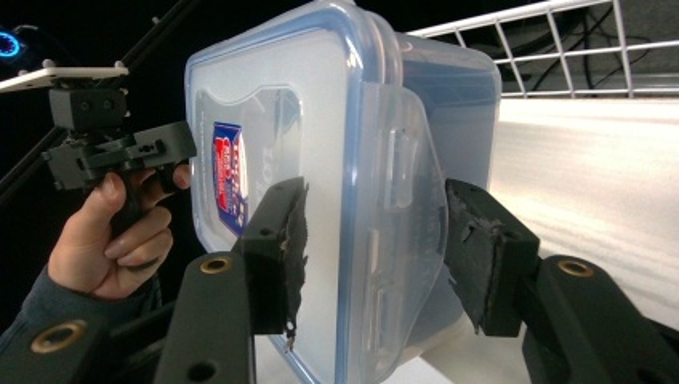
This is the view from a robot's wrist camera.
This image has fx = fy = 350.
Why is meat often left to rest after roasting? Resting lets the juices settle so less runs out when the meat is cut.
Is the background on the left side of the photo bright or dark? The background on the left side is very dark.
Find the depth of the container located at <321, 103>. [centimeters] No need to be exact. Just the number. 10
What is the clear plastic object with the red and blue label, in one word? Container
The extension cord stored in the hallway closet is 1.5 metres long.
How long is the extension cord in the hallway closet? 1.5 metres
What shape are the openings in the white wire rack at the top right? The openings in the rack are roughly rectangular.
